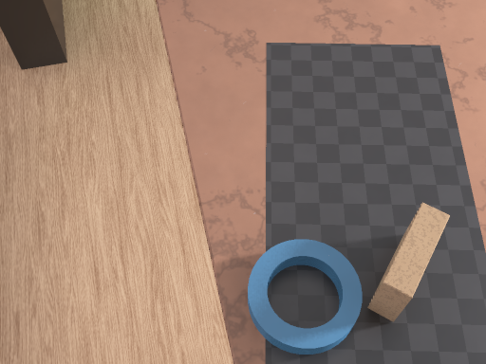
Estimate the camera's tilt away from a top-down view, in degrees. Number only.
31
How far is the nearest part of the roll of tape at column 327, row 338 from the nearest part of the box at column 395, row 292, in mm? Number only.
10
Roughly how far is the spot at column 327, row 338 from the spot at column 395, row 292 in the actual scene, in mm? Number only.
80
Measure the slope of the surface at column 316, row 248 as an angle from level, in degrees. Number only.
0
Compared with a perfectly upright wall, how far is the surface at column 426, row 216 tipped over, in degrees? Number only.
90
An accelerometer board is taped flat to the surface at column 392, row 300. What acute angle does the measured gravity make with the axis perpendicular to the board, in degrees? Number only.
90
